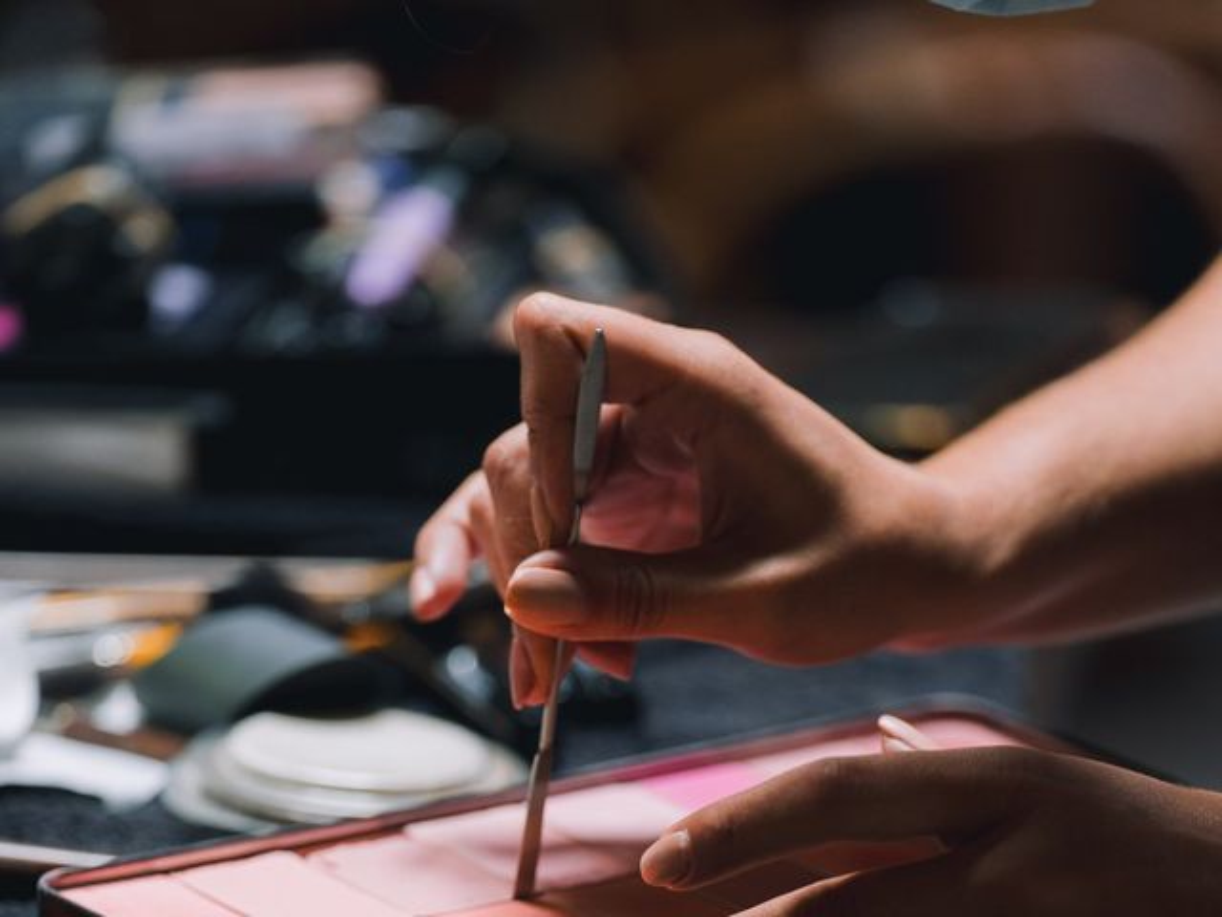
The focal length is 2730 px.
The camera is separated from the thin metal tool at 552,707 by 0.704 m.
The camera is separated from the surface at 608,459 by 0.772 m.
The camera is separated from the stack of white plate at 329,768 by 0.802 m.
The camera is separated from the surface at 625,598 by 0.699 m.
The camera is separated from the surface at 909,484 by 0.790 m.
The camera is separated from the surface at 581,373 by 0.693 m.
